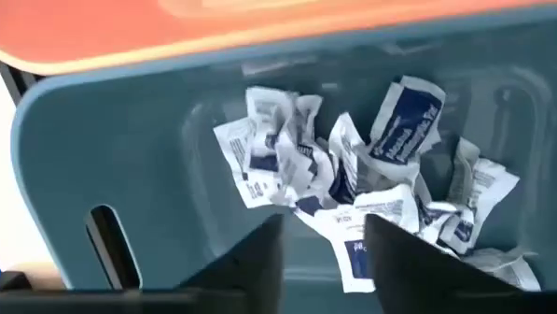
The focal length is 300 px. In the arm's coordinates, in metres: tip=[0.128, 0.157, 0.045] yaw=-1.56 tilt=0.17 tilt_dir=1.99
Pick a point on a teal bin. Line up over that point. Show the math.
Teal bin: at (117, 149)
Spot straight below the gripper: (327, 182)
Error right in the image ≈ -0.090 m
Error up in the image ≈ 0.018 m
Image right, in the arm's axes = (cos(yaw), sin(yaw)) = (cos(-1.56), sin(-1.56)) = (0.011, -1.000)
Image up, in the arm's axes = (-sin(yaw), cos(yaw)) = (1.000, 0.011)
Move = error right × image right + error up × image up = -0.090 × (0.011, -1.000) + 0.018 × (1.000, 0.011) = (0.017, 0.090) m
New position = tip + move = (0.128, 0.157) + (0.017, 0.090) = (0.145, 0.247) m
Length of the move = √(0.017² + 0.090²) = 0.092 m
Lined up before the move (within 0.02 m)? 0.092 ≥ 0.02, so no
